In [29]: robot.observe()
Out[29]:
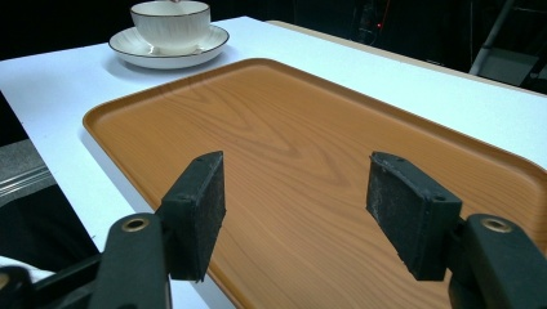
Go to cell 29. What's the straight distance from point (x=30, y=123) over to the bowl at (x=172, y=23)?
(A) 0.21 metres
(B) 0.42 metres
A
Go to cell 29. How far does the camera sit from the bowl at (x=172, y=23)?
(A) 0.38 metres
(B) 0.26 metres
A
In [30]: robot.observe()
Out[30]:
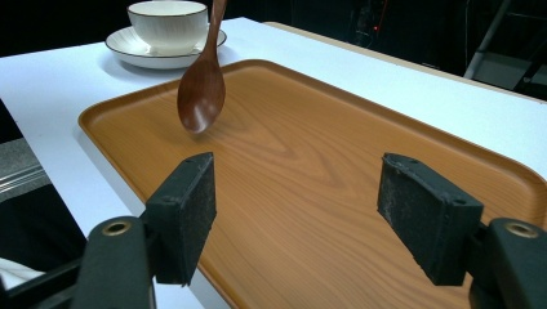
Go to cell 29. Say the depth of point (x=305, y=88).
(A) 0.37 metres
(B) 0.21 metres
A
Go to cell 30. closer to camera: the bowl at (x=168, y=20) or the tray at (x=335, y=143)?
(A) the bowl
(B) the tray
B
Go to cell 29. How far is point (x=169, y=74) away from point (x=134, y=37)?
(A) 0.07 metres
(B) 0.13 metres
B
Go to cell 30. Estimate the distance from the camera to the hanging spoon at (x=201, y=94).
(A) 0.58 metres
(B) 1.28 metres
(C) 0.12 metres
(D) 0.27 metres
D
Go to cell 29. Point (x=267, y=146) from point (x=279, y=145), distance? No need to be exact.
0.01 metres
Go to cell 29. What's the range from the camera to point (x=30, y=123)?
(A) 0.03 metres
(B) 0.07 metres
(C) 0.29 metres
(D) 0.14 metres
C
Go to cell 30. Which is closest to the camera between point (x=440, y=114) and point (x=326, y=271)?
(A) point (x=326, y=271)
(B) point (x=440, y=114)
A
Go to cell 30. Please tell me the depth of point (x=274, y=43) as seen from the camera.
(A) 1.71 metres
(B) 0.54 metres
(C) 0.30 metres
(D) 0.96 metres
B
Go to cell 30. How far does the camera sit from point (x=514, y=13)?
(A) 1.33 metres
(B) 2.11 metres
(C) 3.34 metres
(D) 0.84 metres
A
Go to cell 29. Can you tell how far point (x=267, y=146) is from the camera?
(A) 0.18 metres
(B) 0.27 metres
B
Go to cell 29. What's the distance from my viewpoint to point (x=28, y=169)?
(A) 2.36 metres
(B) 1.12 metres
B
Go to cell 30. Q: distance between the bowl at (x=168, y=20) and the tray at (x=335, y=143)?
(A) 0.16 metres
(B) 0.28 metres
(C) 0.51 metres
B
